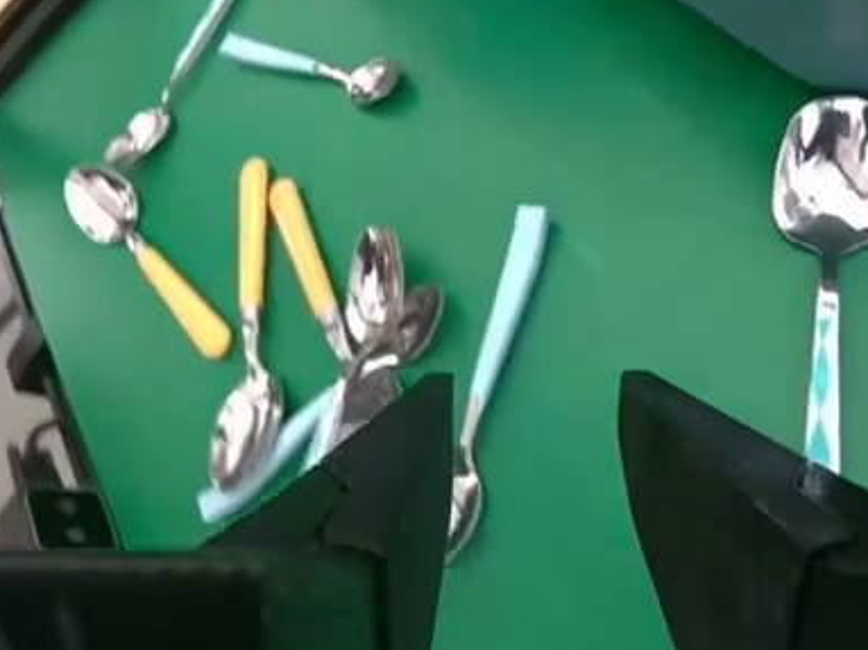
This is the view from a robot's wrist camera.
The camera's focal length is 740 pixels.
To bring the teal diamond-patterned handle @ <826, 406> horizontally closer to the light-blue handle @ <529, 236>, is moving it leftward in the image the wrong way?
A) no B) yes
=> A) no
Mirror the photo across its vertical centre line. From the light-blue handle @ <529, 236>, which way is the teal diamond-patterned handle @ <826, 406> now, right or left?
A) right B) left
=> B) left
